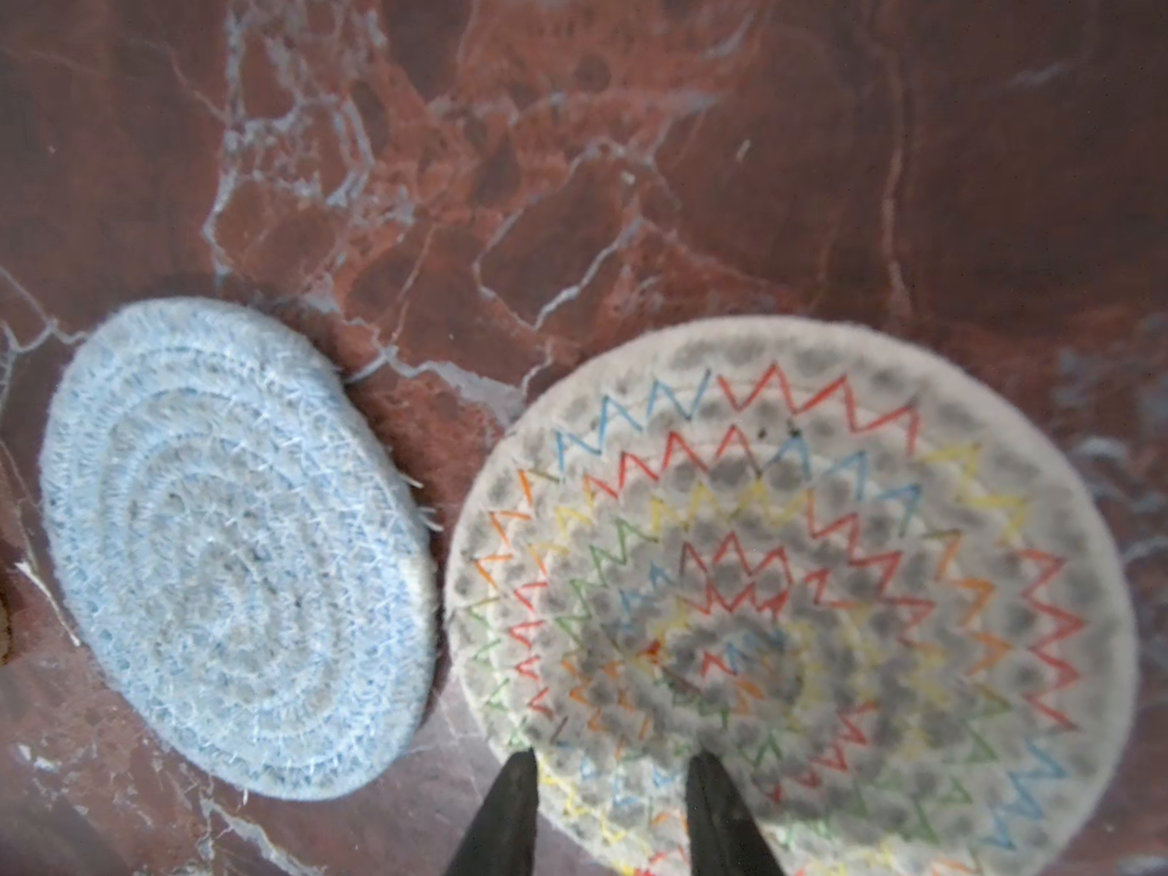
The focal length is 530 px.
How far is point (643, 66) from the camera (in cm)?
7.7
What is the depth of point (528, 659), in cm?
10.0
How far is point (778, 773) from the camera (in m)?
0.091
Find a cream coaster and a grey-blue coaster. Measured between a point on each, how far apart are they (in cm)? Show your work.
Cream coaster: at (809, 571), depth ≈ 8.1 cm
Grey-blue coaster: at (238, 546), depth ≈ 11.3 cm
Offset across the image ≈ 10.9 cm
Depth offset = 11.3 - 8.1 = 3.2 cm
Straight-line distance = sqrt(offset across the image^2 + depth offset^2) = sqrt(10.9^2 + 3.2^2) = 11.4 cm
